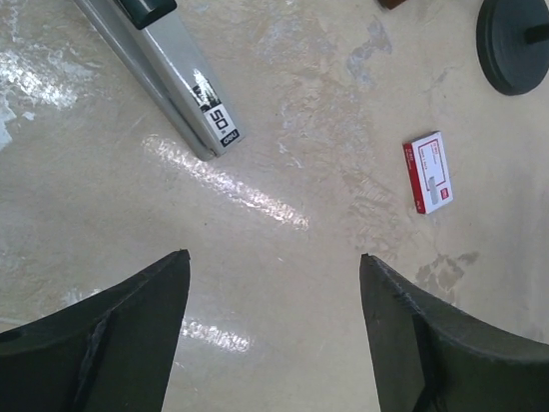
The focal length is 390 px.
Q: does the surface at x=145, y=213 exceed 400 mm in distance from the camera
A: No
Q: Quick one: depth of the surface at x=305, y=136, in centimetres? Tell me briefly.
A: The surface at x=305, y=136 is at a depth of 29.9 cm.
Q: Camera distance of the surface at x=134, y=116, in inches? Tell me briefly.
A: Along the camera's viewing axis, the surface at x=134, y=116 is 9.6 in out.
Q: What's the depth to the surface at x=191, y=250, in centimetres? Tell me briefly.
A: The estimated depth of the surface at x=191, y=250 from the camera is 26.9 cm.
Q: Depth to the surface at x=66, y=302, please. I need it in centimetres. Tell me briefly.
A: The surface at x=66, y=302 has a depth from the camera of 23.8 cm.
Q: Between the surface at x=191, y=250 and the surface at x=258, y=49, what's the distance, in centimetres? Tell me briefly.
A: Between the surface at x=191, y=250 and the surface at x=258, y=49, the distance is 14.8 cm.
